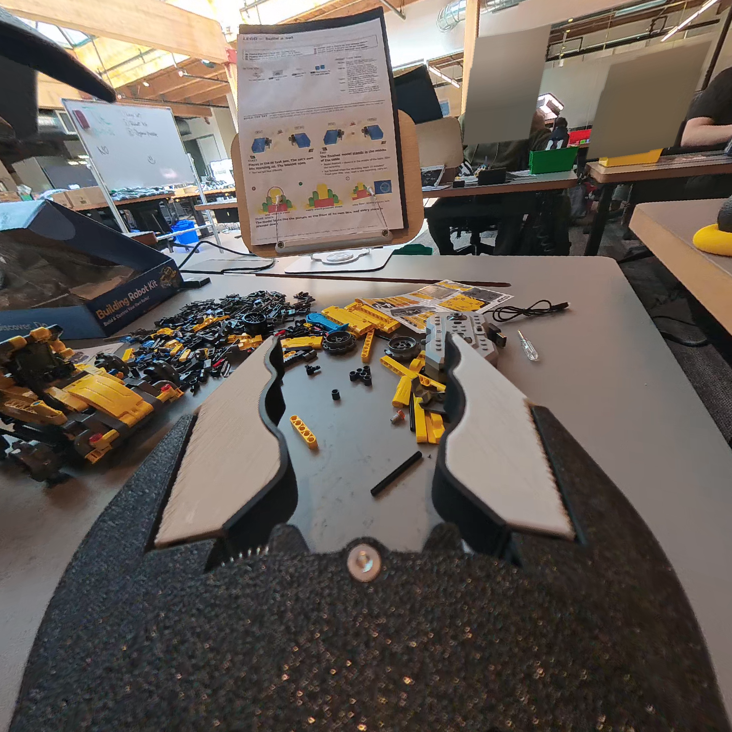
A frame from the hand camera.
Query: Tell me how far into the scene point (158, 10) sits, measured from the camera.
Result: 490.8 cm from the camera.
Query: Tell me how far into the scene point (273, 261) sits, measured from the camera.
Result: 76.9 cm from the camera.
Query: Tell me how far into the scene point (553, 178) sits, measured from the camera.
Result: 138.5 cm from the camera.
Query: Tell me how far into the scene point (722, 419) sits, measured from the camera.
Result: 103.6 cm from the camera.
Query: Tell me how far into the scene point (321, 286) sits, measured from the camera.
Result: 57.3 cm from the camera.
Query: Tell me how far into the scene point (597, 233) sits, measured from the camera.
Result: 162.0 cm from the camera.
